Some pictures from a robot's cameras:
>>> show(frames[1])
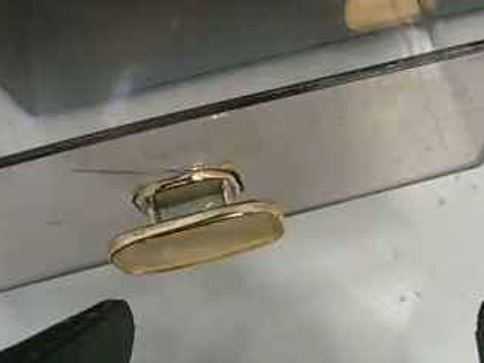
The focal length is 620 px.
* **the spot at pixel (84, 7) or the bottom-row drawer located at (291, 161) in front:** The bottom-row drawer located at (291, 161).
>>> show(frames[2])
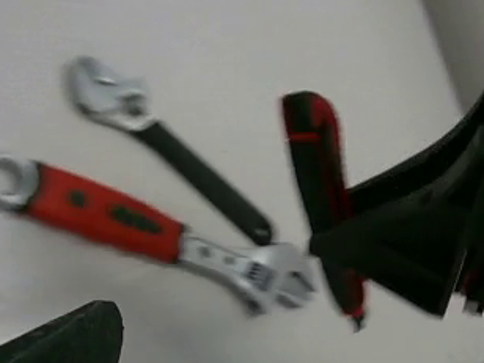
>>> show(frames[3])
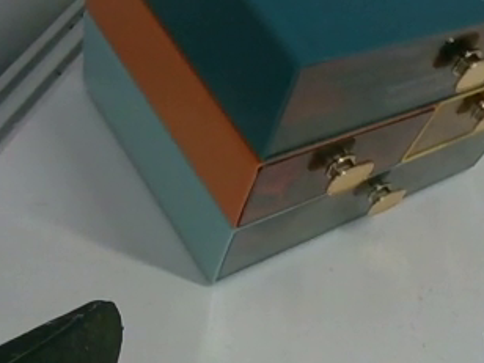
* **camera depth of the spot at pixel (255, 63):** 33.6 cm.
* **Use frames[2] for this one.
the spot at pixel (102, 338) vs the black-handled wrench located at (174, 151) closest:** The spot at pixel (102, 338).
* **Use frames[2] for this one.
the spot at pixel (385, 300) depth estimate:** 55.6 cm.
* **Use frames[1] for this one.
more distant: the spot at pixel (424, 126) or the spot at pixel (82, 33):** The spot at pixel (82, 33).
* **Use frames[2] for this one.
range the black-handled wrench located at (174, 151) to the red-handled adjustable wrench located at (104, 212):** 8.0 cm.
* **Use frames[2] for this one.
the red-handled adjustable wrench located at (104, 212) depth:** 39.7 cm.
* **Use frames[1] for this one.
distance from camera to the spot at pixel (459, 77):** 12.6 cm.
